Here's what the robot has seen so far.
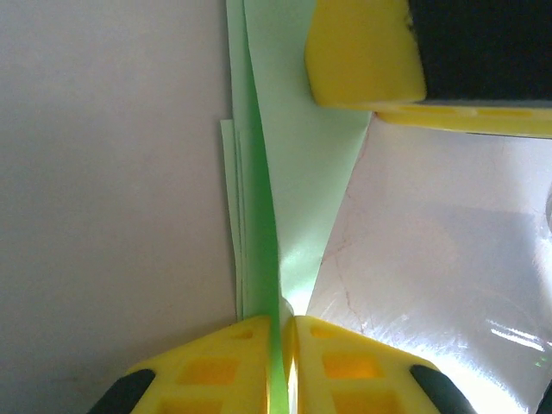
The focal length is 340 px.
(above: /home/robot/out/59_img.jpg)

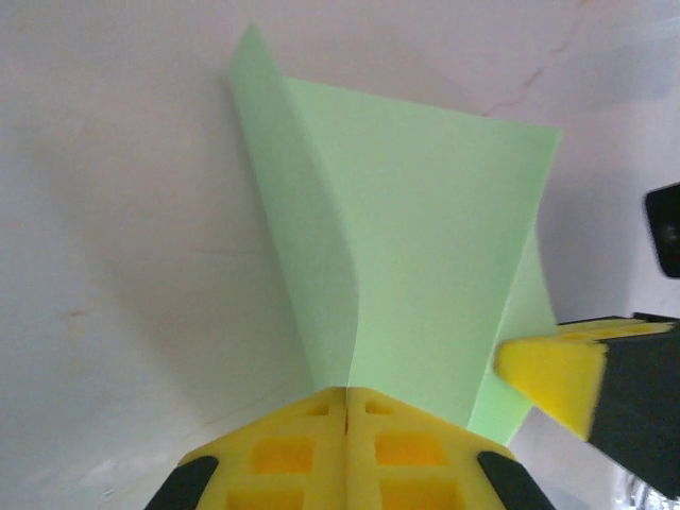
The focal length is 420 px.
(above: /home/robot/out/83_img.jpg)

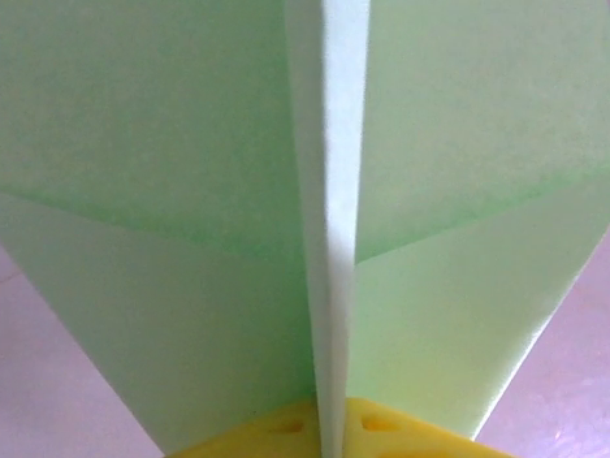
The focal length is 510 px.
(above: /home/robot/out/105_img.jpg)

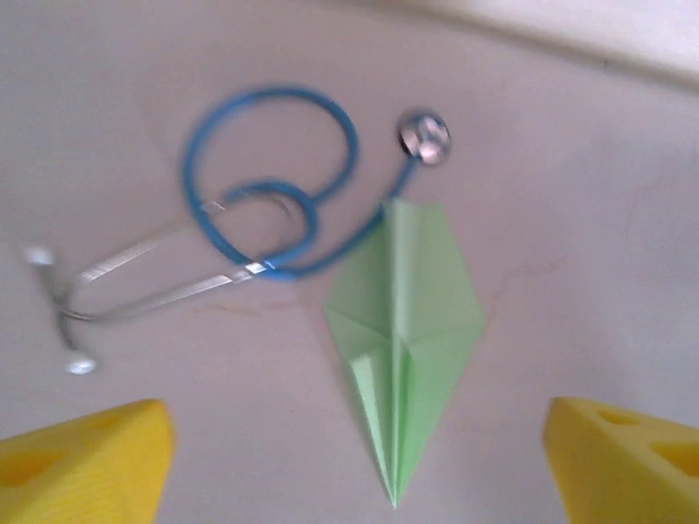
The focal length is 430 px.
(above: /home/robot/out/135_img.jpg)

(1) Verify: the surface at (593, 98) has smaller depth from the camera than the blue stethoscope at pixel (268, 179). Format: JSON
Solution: {"answer": false}
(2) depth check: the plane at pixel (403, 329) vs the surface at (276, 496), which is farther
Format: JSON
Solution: {"answer": "plane at pixel (403, 329)"}
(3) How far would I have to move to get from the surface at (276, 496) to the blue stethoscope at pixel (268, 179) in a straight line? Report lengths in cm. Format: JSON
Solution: {"answer_cm": 21.2}
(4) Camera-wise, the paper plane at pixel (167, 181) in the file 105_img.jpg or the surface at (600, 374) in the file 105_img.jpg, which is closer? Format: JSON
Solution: {"answer": "paper plane at pixel (167, 181) in the file 105_img.jpg"}
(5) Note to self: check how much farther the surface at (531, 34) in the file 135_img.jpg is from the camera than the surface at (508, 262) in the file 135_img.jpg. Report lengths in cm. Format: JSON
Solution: {"answer_cm": 9.8}
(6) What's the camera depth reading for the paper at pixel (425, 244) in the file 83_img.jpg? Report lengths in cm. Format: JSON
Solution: {"answer_cm": 15.8}
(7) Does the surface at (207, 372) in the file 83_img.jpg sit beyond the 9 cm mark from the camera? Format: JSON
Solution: {"answer": true}
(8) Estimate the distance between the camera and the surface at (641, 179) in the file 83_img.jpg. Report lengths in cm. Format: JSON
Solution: {"answer_cm": 28.6}
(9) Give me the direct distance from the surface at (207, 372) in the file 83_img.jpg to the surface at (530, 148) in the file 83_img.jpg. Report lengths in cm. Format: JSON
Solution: {"answer_cm": 17.0}
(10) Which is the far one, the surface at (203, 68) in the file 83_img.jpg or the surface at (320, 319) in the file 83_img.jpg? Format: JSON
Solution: {"answer": "surface at (320, 319) in the file 83_img.jpg"}
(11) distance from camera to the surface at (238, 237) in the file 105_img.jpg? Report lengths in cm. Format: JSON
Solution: {"answer_cm": 7.2}
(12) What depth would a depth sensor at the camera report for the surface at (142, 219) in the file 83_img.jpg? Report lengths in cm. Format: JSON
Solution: {"answer_cm": 9.7}
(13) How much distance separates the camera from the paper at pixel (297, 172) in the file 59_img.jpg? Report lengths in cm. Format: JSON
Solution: {"answer_cm": 9.6}
